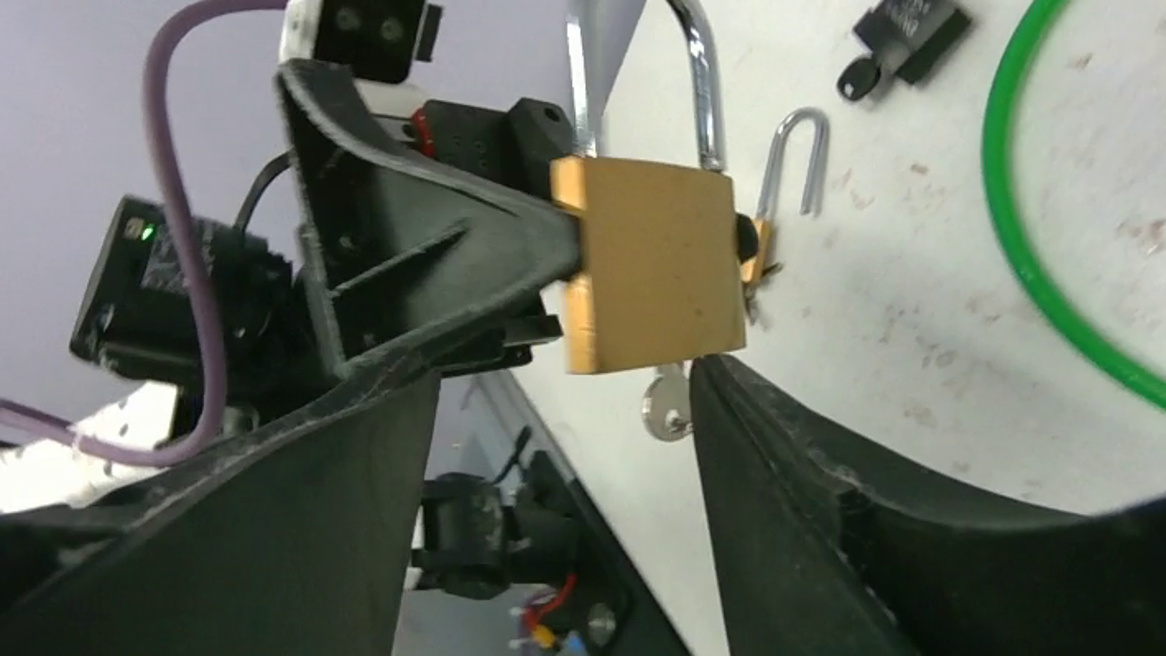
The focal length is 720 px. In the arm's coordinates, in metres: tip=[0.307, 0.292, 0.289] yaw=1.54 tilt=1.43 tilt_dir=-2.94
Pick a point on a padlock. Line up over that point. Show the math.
Padlock: pixel (915, 25)
Going straight down, the gripper lands at: (1155, 473)
Gap right in the image ≈ -0.036 m
Gap up in the image ≈ 0.253 m
Image right, in the arm's axes = (cos(yaw), sin(yaw)) = (cos(1.54), sin(1.54)) = (0.031, 1.000)
Image up, in the arm's axes = (-sin(yaw), cos(yaw)) = (-1.000, 0.031)
Move = gap right · image right + gap up · image up = -0.036 · (0.031, 1.000) + 0.253 · (-1.000, 0.031) = (-0.254, -0.028) m
Target = tip + move = (0.307, 0.292) + (-0.254, -0.028) = (0.053, 0.264) m
Length of the move = √((-0.254)² + (-0.028)²) = 0.256 m
Lined up before moving (within 0.02 m)? 0.256 ≥ 0.02, so no
